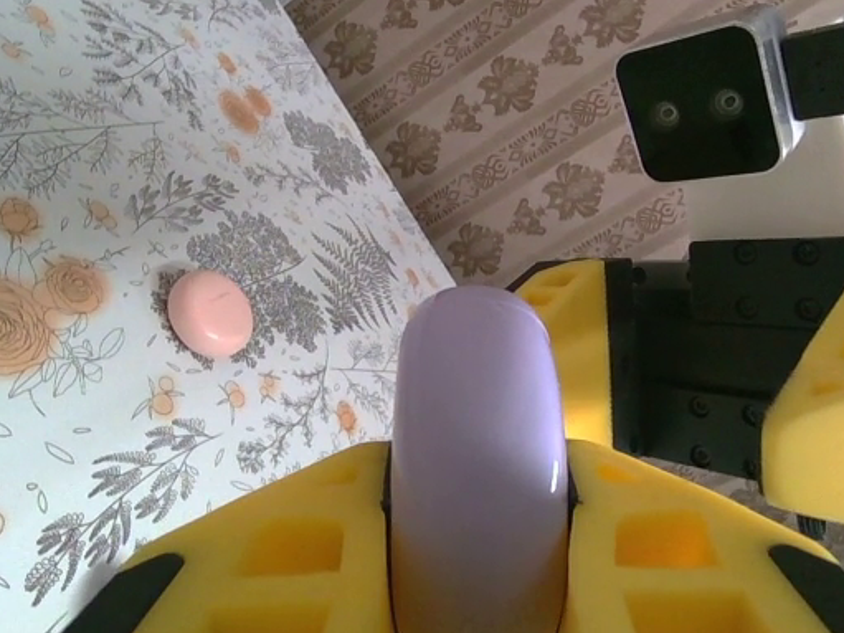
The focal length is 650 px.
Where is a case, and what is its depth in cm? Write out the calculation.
Location: (474, 456)
Endpoints: (392, 461), (567, 461)
Size in pixels = 567 - 392 = 175 px
Physical size ≈ 2.0 cm
Distance = focal length × physical size / size in pixels = 650 × 2.0 / 175 = 7.4 cm
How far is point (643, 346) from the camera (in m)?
0.205
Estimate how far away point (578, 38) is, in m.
0.704
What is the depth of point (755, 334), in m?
0.182
